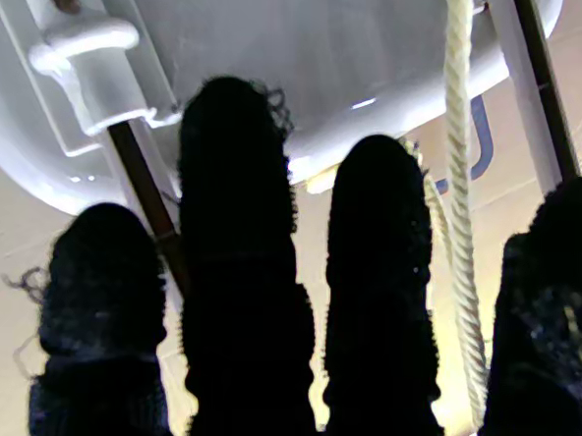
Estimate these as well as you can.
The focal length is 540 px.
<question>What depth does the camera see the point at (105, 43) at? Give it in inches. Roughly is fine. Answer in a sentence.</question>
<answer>The point at (105, 43) sits 5 in from the camera.</answer>
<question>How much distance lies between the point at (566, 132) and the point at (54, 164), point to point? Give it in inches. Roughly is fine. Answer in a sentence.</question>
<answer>A straight line from the point at (566, 132) to the point at (54, 164) would be 5 in long.</answer>
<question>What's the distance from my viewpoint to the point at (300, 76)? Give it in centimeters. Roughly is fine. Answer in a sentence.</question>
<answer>From the viewpoint of this photo, the point at (300, 76) is 15 cm away.</answer>
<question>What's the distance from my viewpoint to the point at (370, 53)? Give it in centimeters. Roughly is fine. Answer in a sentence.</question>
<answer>The point at (370, 53) sits 15 cm from the camera.</answer>
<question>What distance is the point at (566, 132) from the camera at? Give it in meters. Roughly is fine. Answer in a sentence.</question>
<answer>The point at (566, 132) lies at roughly 0.15 m from the camera.</answer>
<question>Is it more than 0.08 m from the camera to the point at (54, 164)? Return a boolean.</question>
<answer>True</answer>
